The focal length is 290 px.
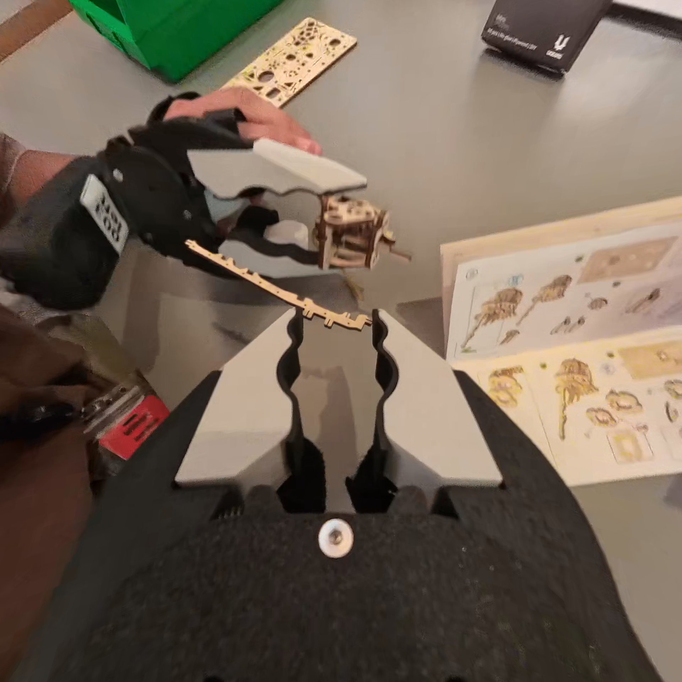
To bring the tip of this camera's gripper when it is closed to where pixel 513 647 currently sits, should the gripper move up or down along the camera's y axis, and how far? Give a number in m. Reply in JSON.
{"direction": "down", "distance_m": 0.056}

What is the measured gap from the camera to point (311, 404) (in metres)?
0.22

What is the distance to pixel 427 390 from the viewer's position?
85 mm

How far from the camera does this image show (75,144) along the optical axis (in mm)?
364

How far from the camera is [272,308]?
254 millimetres

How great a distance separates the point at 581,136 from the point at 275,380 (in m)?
0.35

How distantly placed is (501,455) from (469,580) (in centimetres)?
3.1

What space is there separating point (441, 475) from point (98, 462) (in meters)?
0.27

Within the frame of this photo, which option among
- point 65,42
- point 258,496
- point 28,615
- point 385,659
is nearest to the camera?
point 385,659

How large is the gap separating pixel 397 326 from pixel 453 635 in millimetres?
90

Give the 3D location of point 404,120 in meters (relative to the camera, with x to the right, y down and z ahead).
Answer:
(0.066, -0.230, 0.298)

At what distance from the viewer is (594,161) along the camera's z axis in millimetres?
251

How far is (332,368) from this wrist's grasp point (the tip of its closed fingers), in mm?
86

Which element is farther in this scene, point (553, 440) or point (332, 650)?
point (553, 440)

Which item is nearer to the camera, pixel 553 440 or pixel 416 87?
pixel 553 440

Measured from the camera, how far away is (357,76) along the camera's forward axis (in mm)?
328

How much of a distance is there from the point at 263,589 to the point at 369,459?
171 millimetres

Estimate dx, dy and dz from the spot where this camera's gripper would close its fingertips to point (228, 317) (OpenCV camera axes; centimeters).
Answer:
(-10.0, -0.6, 10.5)

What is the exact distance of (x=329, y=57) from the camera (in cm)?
34.0

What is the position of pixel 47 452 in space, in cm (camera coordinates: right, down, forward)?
(-18.8, 7.1, 18.4)

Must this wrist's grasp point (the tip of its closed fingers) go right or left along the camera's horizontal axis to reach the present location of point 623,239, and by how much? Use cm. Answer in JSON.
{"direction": "right", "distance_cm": 14.6}

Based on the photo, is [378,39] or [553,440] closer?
[553,440]

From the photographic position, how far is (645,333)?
19.9cm

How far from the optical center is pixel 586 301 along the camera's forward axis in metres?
0.18

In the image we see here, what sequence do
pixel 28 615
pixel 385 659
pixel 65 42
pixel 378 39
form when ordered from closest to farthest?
1. pixel 385 659
2. pixel 28 615
3. pixel 378 39
4. pixel 65 42

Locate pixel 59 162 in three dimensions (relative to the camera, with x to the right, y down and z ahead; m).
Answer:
(-0.214, -0.136, 0.218)

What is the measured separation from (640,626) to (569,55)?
43.6cm
